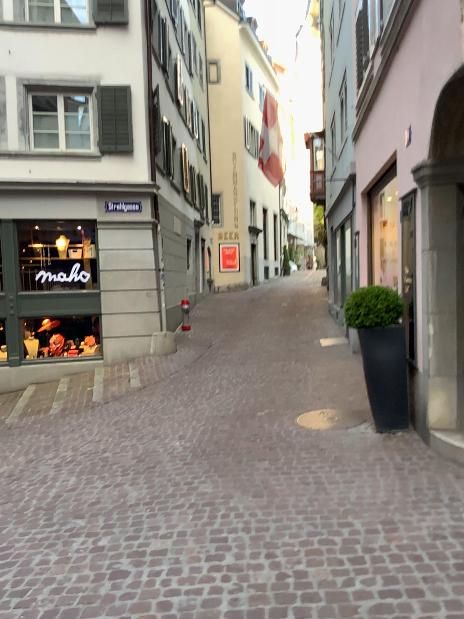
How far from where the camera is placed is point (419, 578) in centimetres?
237

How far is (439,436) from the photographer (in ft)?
13.5

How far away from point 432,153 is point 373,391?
6.94 ft

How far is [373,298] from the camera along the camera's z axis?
486cm

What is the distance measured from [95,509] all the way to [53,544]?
1.53 feet

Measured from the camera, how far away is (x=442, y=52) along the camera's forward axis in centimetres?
461

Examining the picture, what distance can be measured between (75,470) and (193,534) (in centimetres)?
179

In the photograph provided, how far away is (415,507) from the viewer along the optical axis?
3.11m

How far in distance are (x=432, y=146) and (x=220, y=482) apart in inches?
121

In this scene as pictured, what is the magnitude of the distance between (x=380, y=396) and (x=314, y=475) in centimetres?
132

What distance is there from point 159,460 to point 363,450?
1.70 m

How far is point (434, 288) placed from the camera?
424 cm

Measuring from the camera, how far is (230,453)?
14.5 feet

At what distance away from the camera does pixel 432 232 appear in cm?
421

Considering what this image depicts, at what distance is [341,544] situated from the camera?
9.02 ft

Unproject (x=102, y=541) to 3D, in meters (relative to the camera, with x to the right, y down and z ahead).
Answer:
(-0.76, 1.36, 3.07)

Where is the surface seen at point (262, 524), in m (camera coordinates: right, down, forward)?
(0.18, 1.26, 3.06)

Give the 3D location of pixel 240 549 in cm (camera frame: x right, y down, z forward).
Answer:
(5, 128, 280)
